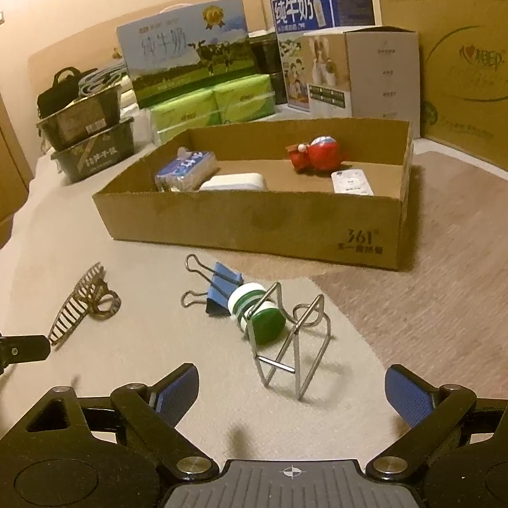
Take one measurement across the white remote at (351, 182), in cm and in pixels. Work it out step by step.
Real size ≈ 4.0 cm
Edge pixels: (332, 182), (368, 182)
Size in pixels = 368 − 332 = 36 px
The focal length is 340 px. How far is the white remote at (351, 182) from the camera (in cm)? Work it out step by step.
Depth = focal length × real size / size in pixels = 340 × 4.0 / 36 = 37.8 cm
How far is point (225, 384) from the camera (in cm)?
21.2
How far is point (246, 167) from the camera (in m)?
0.455
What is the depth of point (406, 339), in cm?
21.8
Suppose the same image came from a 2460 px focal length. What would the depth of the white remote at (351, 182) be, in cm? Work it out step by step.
Depth = focal length × real size / size in pixels = 2460 × 4.0 / 36 = 273.3 cm
